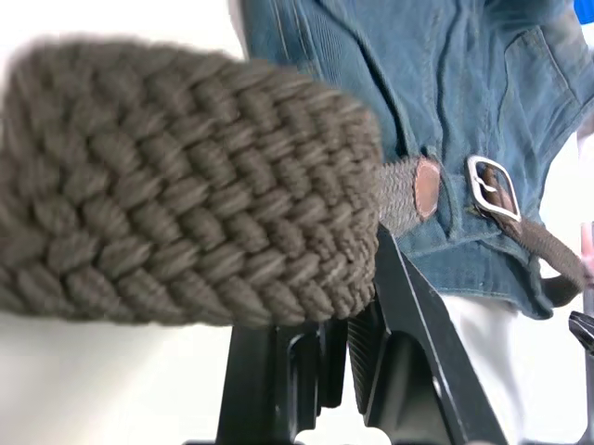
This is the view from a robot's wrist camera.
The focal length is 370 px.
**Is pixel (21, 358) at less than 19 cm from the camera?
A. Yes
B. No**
A.

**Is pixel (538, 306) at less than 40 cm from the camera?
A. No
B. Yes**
B.

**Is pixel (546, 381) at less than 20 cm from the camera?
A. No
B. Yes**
A.

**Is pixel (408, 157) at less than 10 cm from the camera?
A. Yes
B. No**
B.

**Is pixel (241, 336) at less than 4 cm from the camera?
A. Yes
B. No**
B.

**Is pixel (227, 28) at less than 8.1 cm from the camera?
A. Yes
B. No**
B.

